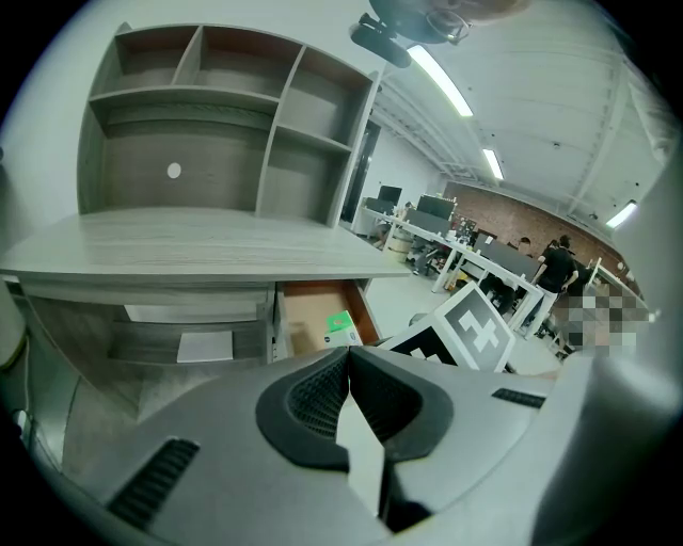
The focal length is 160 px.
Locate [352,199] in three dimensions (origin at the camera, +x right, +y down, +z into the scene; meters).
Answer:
(0.211, -1.468, 3.140)

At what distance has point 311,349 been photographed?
0.286 m

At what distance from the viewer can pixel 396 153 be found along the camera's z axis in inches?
108.93

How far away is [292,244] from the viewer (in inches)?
11.95

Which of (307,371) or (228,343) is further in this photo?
(228,343)

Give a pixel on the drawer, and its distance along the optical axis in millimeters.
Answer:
(310, 320), 322 millimeters

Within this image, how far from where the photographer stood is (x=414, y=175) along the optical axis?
3175 millimetres

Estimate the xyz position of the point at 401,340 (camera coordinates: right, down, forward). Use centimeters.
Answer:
(4.1, 4.9, 10.3)

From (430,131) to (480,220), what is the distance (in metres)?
2.325

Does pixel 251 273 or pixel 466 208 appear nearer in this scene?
pixel 251 273

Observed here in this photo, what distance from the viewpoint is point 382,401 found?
0.072 meters

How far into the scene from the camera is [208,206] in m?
0.410

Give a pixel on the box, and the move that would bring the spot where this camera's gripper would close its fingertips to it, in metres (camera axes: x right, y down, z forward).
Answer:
(342, 323), offset (-0.009, 0.028, 0.132)

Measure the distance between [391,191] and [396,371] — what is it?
3086mm

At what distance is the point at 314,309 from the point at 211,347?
440 millimetres

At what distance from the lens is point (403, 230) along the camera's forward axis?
2489 mm

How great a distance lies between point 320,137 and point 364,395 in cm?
54.3

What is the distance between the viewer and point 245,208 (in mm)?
475

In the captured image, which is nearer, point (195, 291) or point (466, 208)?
point (195, 291)
